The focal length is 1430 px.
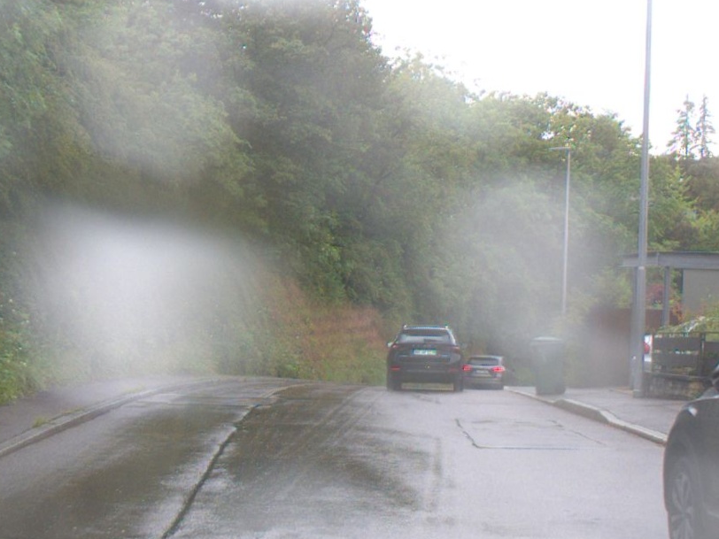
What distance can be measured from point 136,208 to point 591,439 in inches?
744

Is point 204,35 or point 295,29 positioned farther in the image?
point 295,29

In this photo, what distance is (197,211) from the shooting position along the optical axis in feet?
153

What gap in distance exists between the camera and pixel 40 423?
15.9 meters

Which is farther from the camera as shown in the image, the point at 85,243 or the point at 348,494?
the point at 85,243

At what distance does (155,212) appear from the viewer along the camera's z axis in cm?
3854

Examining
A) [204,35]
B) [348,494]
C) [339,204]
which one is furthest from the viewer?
[339,204]

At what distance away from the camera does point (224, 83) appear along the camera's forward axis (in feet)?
179

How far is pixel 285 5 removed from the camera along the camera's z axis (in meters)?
57.1

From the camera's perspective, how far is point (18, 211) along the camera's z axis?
25747mm

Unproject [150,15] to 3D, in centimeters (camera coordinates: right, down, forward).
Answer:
(-727, -840, 4946)

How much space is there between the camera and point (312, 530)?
30.9ft

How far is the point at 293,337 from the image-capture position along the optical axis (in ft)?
186

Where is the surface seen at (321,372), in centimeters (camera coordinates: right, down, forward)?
(-153, 398, 5801)

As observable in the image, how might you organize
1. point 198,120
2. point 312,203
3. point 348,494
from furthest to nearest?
1. point 312,203
2. point 198,120
3. point 348,494

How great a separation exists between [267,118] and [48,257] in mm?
27760

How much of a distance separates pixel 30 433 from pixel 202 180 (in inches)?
1268

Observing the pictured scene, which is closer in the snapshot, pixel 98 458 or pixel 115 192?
pixel 98 458

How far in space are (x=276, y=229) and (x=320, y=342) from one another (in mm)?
6085

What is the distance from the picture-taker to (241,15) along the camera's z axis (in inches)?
2246

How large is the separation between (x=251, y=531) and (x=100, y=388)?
15.4 meters

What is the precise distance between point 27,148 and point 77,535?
676 inches

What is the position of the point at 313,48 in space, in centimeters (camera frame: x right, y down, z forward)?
(-183, -829, 5628)
